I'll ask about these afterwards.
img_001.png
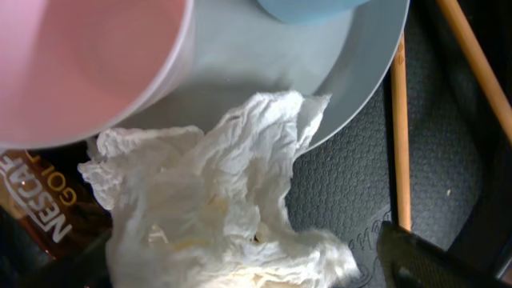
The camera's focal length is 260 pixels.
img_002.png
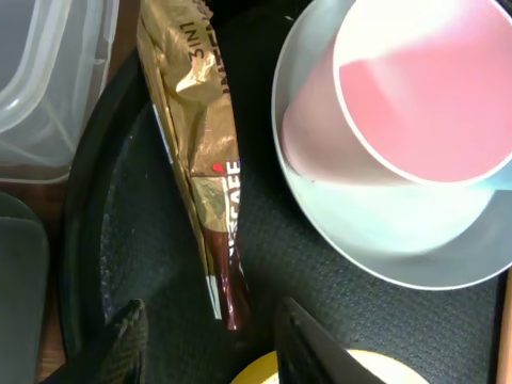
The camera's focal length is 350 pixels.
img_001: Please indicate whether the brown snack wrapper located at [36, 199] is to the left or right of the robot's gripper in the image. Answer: Left
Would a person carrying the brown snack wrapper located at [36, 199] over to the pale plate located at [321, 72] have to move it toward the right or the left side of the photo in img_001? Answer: Right
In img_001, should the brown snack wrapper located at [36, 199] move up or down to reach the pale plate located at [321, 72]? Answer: Up
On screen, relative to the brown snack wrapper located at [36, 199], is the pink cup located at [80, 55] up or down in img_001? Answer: Up
